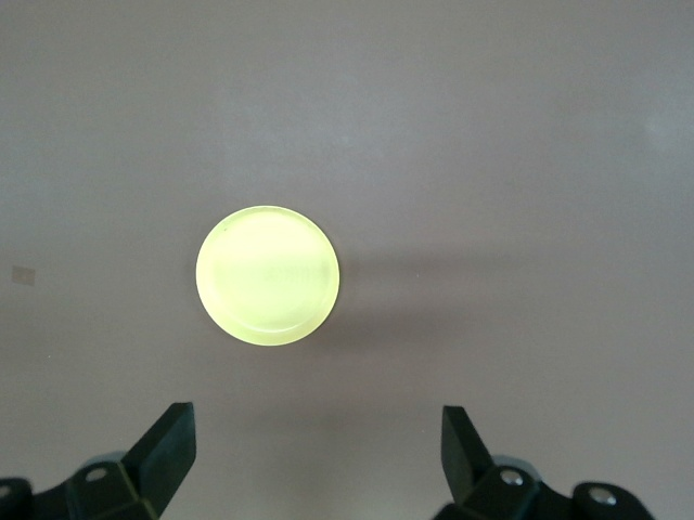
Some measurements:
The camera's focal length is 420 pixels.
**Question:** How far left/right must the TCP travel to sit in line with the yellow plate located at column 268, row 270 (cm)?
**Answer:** 9.3 cm to the left

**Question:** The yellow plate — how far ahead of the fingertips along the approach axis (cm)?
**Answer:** 39.7 cm

